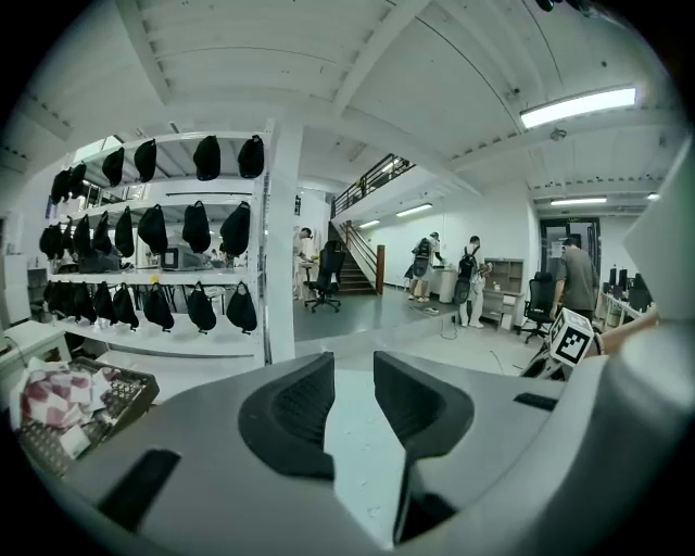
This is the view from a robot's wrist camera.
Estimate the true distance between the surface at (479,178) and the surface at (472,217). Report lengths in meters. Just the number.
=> 0.84
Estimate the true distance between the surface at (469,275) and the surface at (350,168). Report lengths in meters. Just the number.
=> 6.42
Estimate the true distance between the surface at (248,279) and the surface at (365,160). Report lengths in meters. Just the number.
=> 7.23
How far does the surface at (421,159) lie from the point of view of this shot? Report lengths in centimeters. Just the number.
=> 191
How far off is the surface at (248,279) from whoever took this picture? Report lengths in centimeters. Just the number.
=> 79
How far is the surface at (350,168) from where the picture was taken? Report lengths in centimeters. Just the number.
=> 646
